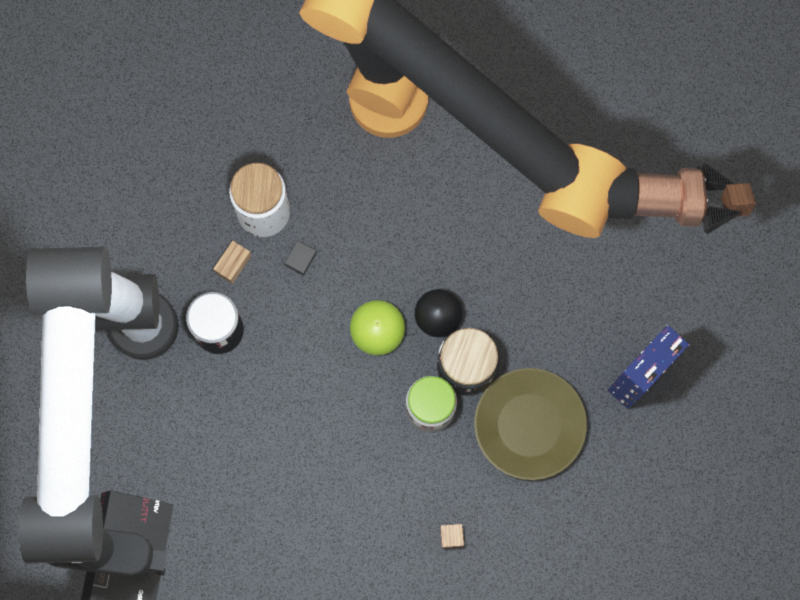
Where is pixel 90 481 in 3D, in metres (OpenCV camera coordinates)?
(-0.454, 0.266, 2.554)

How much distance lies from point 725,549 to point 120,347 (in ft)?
3.064

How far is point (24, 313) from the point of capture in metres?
2.601

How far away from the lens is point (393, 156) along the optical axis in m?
2.650

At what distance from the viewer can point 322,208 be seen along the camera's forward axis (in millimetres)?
2634

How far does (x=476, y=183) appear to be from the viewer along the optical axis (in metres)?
2.643

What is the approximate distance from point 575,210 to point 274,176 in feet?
1.457

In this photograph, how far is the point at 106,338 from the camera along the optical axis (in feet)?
8.513

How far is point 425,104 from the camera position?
263.2 centimetres

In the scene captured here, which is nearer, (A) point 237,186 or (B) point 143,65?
(A) point 237,186

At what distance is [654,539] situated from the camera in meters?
2.542

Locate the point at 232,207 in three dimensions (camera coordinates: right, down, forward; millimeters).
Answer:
(-254, -140, 2634)

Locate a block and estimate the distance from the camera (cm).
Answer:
(232, 262), 258.6 cm

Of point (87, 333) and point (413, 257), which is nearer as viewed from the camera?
point (87, 333)

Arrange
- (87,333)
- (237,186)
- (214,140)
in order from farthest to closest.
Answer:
(214,140), (237,186), (87,333)

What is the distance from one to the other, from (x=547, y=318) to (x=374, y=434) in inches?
12.27

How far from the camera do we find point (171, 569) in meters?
2.530

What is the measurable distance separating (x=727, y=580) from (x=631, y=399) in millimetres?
302
